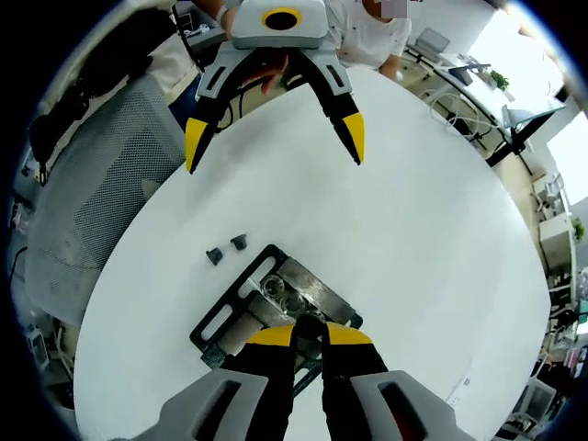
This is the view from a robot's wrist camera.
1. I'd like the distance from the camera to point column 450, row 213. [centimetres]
25.7 cm
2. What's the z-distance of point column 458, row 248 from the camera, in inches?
9.5 in
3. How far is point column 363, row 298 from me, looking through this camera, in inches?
8.2 in
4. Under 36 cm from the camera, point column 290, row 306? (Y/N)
Y
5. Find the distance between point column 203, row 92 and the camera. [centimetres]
12.0 cm
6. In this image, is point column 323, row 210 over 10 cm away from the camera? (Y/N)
Y
